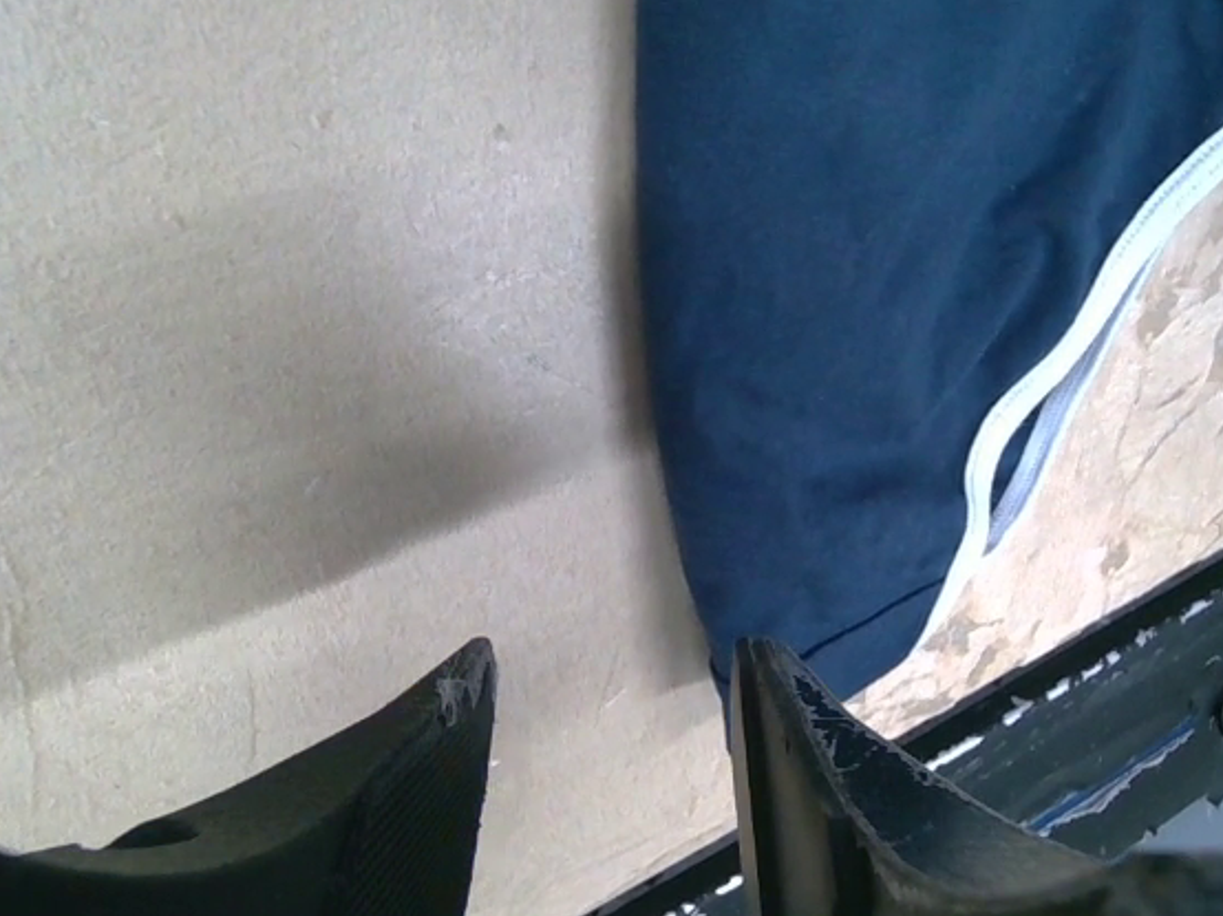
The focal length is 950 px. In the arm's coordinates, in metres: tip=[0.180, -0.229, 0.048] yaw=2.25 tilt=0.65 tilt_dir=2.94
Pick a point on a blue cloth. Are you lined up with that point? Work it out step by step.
Blue cloth: at (919, 120)
Where the gripper would land if it went straight down: (528, 547)
Error right in the image ≈ 0.076 m
Error up in the image ≈ 0.075 m
Image right, in the arm's axes = (cos(yaw), sin(yaw)) = (cos(2.25), sin(2.25)) = (-0.628, 0.778)
Image up, in the arm's axes = (-sin(yaw), cos(yaw)) = (-0.778, -0.628)
Move = error right * image right + error up * image up = 0.076 * (-0.628, 0.778) + 0.075 * (-0.778, -0.628) = (-0.106, 0.012) m
Target = tip + move = (0.180, -0.229) + (-0.106, 0.012) = (0.074, -0.217) m
Length of the move = sqrt((-0.106)^2 + 0.012^2) = 0.107 m
Lined up (within 0.02 m)? 0.107 >= 0.02, so no
